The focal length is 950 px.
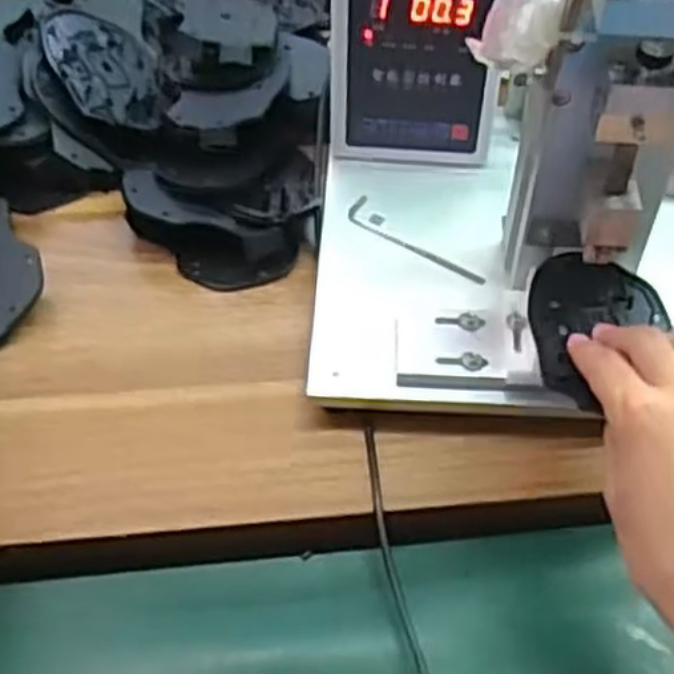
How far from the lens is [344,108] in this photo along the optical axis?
622mm

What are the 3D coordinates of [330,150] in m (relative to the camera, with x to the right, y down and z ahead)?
(-0.004, -0.127, 0.651)

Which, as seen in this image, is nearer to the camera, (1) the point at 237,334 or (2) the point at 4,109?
(1) the point at 237,334

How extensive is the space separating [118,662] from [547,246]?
31.3 centimetres

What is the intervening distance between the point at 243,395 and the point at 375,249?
128 millimetres

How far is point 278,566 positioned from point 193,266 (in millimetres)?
208

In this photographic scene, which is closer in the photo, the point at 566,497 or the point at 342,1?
the point at 566,497

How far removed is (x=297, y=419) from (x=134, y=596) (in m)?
0.127

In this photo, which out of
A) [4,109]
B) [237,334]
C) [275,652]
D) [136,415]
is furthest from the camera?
[4,109]

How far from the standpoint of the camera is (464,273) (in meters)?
0.579

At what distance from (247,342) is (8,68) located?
0.885ft

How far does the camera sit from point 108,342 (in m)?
0.574

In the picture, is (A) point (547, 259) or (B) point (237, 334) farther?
(B) point (237, 334)

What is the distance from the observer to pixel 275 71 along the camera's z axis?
683 mm

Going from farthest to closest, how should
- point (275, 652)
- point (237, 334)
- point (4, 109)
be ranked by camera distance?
point (4, 109)
point (237, 334)
point (275, 652)

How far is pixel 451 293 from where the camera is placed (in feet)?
1.851

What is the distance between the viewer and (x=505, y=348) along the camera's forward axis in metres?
0.520

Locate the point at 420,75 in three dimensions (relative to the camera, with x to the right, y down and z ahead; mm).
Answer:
(53, -166, 599)

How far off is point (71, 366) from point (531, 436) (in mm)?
264

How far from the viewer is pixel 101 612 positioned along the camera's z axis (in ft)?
1.688

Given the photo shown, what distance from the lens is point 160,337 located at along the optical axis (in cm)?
58.1

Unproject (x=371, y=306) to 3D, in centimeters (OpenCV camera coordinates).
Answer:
(2.1, -1.8, 55.8)

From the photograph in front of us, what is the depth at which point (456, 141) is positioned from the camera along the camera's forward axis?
632 millimetres
